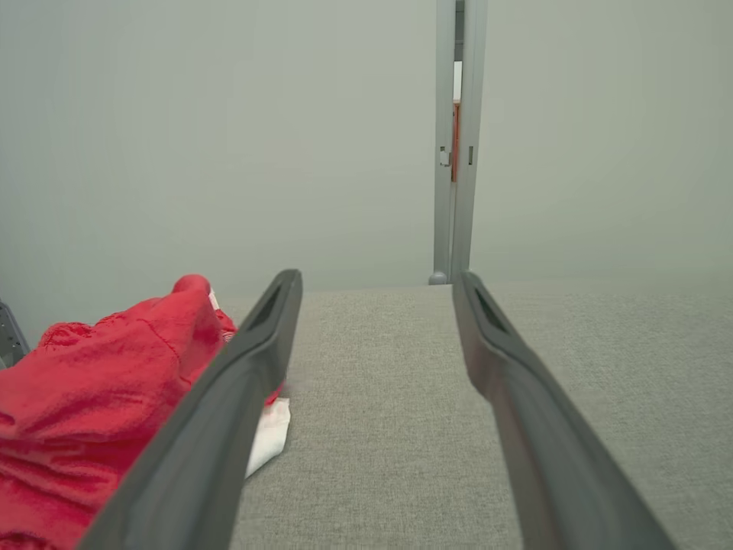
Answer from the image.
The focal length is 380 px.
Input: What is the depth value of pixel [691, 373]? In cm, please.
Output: 30.8 cm.
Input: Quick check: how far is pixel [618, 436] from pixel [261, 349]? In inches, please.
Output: 11.2 in.
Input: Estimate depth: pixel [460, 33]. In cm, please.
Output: 62.9 cm.
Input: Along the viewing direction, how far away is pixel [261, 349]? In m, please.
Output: 0.079 m.
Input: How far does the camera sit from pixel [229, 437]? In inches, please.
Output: 2.6 in.
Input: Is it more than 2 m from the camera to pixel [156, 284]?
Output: No.
